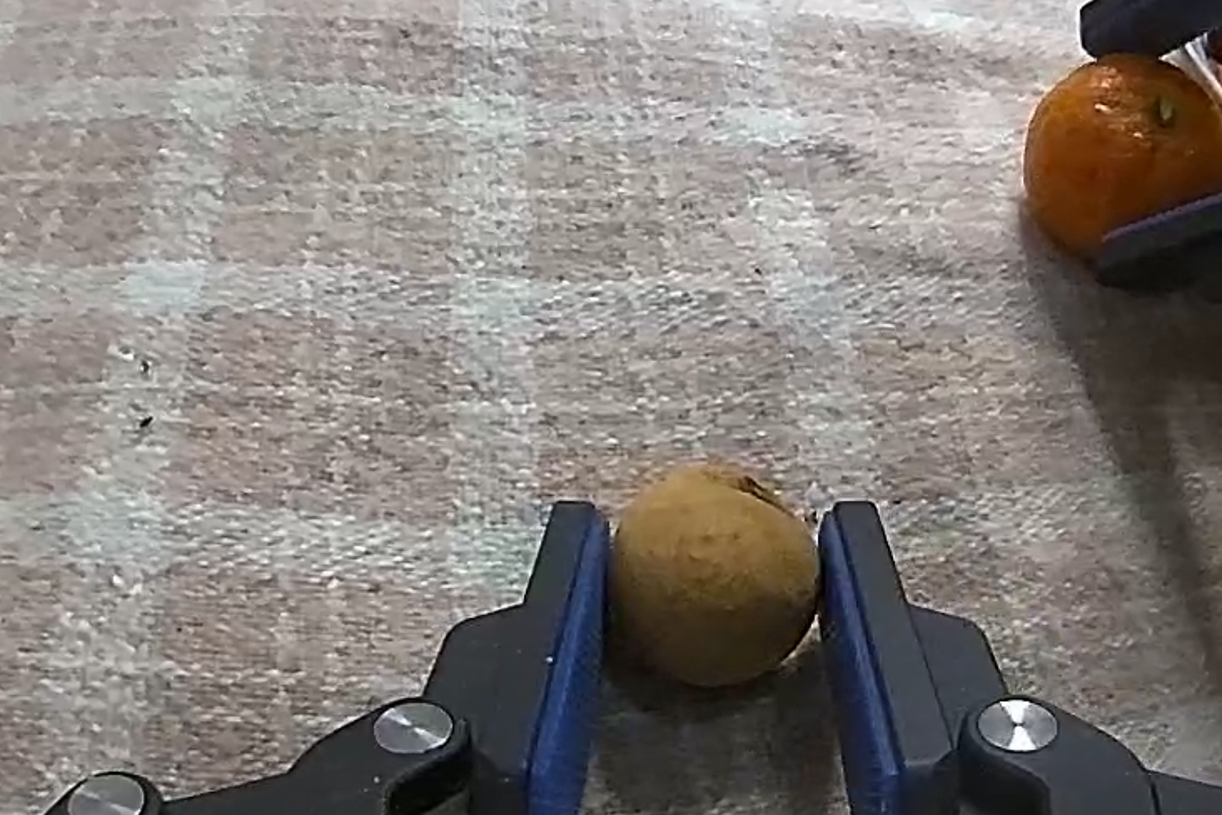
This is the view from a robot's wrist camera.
- farther from lens, the loose orange or the small brown fruit: the loose orange
- the small brown fruit est. width: 24mm
- Distance (the loose orange at [1127, 146], the small brown fruit at [717, 577]): 105mm
